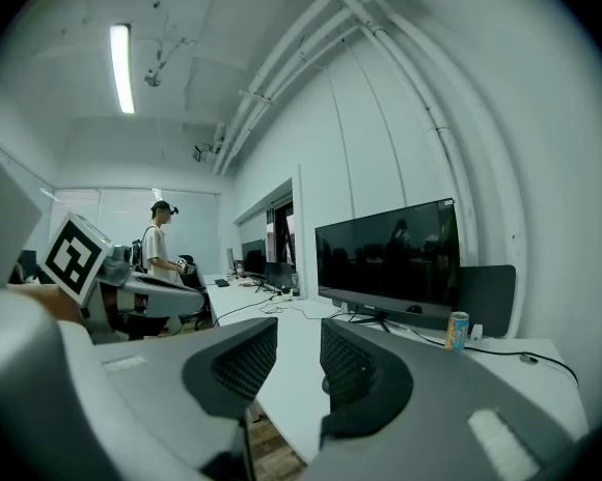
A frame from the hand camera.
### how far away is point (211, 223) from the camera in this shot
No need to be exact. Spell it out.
Two hundred seventy-five centimetres

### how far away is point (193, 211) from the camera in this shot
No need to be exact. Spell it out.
Two hundred fifty-six centimetres

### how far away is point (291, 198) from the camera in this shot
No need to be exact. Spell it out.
One hundred seventy centimetres

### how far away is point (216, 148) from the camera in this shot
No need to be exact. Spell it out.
Two hundred forty-three centimetres

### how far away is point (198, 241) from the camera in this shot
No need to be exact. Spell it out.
Two hundred fifty-nine centimetres

